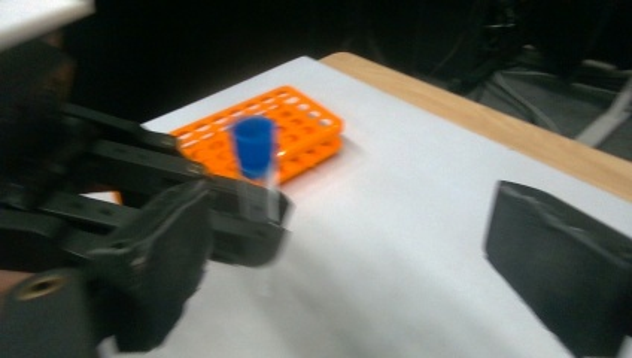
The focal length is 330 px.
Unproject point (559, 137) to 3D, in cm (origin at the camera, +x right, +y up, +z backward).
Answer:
(32.2, 5.3, -42.3)

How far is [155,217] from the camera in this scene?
6.5 cm

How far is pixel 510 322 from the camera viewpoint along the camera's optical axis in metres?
0.244

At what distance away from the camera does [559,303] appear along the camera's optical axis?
0.070m

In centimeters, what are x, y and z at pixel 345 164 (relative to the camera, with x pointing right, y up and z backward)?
(3.5, 1.6, -38.7)

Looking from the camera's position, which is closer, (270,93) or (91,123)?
(91,123)

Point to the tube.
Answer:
(254, 160)

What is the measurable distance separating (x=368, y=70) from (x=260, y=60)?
0.779 m

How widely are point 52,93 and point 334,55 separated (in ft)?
1.896

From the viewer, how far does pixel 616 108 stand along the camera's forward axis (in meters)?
1.328

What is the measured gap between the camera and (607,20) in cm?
120.6

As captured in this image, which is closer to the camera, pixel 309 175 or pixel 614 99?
pixel 309 175

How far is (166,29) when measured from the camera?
0.925 meters

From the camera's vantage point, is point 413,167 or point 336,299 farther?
point 413,167

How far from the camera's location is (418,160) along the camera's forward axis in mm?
382

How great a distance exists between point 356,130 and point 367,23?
1282 mm

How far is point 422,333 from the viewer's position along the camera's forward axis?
0.243 m

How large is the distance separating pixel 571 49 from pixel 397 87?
1.334 metres
